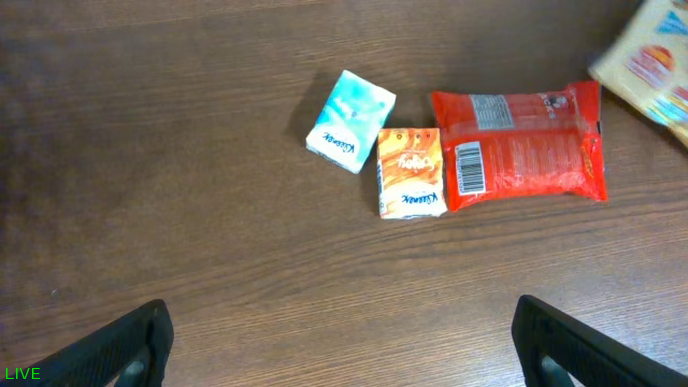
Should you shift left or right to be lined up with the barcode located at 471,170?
right
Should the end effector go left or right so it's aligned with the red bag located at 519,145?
right
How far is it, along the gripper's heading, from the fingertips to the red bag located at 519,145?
8.4in
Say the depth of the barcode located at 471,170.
11.5in
